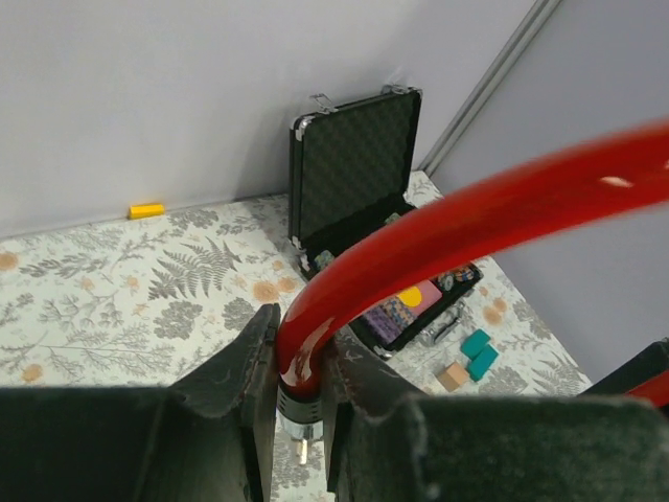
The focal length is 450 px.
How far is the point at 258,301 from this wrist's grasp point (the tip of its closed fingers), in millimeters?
538

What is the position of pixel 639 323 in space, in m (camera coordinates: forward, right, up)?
(0.794, 0.518, -0.124)

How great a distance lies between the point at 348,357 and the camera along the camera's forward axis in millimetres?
96

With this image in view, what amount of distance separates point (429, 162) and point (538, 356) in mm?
472

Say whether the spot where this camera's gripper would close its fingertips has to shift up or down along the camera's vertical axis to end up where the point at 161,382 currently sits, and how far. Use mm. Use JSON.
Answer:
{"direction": "down", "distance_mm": 144}

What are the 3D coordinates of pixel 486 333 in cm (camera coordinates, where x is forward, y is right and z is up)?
(81.6, 26.9, -14.6)

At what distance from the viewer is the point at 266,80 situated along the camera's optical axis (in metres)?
0.614

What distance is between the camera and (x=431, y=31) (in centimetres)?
71.2

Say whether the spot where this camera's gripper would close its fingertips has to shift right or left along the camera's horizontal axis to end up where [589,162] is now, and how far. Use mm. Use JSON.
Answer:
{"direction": "right", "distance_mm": 44}

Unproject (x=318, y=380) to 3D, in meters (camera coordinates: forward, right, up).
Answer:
(0.113, -0.004, -0.033)

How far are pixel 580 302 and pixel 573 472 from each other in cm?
94.7

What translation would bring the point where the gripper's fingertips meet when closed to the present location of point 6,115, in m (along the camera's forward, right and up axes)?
(0.310, -0.341, 0.167)

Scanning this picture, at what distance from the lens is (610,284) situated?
2.677 feet

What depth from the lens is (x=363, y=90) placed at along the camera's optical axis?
74.0 cm

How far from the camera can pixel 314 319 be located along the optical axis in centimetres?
9.4

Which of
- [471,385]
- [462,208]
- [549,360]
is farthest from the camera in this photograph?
[549,360]

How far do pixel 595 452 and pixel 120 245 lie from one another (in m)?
0.692

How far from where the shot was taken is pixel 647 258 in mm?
764

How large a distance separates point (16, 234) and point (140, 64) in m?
0.304

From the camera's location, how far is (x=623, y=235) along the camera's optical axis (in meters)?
0.784

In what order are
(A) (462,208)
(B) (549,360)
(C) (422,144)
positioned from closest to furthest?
(A) (462,208) < (B) (549,360) < (C) (422,144)

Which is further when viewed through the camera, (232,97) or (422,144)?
(422,144)

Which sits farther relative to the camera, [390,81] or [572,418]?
[390,81]

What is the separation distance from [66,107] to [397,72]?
19.73 inches

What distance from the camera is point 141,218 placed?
2.234 ft

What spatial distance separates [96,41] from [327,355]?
0.491 metres
